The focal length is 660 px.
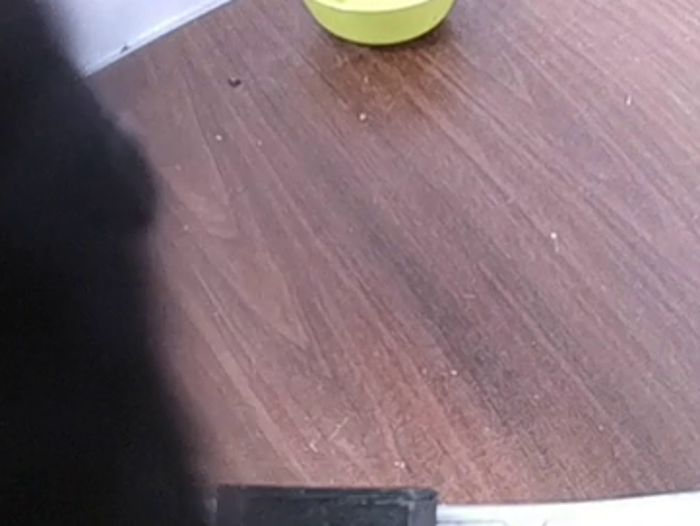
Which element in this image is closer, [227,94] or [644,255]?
[644,255]

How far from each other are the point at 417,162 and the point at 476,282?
0.259ft

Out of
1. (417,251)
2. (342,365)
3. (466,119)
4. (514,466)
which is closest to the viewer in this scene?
(514,466)

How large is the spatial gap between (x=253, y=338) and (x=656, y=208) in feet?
0.740

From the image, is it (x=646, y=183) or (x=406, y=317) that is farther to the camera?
(x=646, y=183)

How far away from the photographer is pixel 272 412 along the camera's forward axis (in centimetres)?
30.4

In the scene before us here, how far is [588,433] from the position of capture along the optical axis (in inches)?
11.21

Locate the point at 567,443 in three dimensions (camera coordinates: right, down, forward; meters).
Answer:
(0.100, 0.083, 0.284)

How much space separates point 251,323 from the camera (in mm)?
326

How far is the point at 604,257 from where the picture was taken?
12.75 inches

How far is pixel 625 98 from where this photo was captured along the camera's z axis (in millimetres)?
369

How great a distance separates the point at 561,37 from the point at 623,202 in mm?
128

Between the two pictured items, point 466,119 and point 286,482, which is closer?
point 286,482

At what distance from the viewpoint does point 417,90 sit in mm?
386

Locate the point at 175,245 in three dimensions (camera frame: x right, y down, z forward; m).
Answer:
(-0.095, -0.009, 0.351)

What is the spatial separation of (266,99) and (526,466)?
0.257 metres

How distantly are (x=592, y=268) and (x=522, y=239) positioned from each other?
0.130ft

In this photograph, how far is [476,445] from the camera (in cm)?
28.8

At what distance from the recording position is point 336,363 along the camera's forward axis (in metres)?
0.313

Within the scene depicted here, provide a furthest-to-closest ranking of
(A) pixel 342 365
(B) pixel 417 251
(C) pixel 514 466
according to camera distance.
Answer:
(B) pixel 417 251 → (A) pixel 342 365 → (C) pixel 514 466

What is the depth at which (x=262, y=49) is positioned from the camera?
414mm

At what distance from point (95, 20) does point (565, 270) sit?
0.388 m

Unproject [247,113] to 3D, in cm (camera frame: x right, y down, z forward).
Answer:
(-6.2, -9.1, 39.0)
